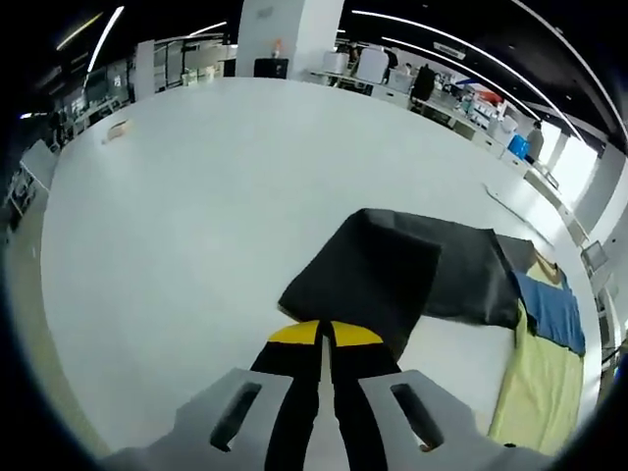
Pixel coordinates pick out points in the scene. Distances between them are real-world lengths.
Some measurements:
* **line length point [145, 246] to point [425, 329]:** 243mm
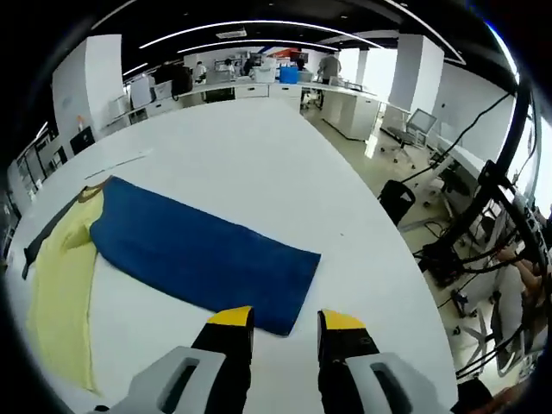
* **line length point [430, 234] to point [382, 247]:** 1678mm
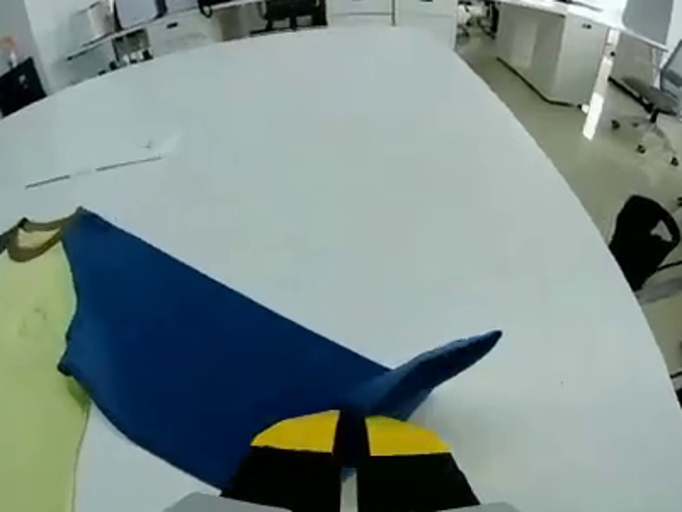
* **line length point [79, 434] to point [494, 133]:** 503mm
